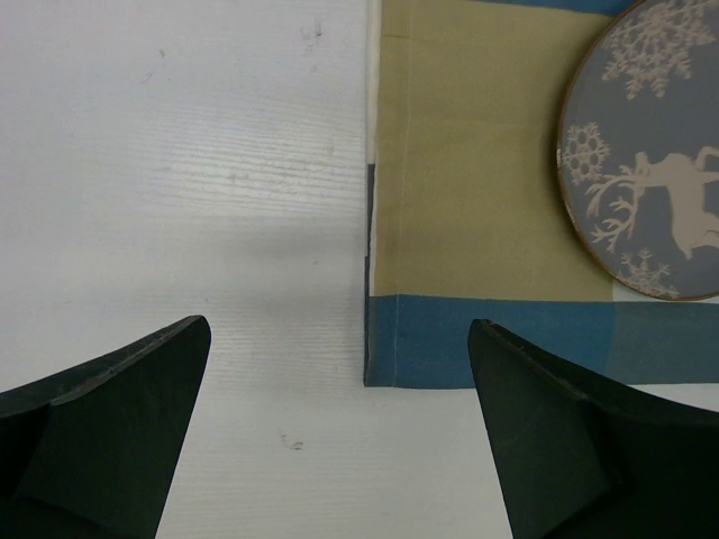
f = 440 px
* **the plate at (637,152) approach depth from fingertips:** 179 mm
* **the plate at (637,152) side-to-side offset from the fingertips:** 202 mm right
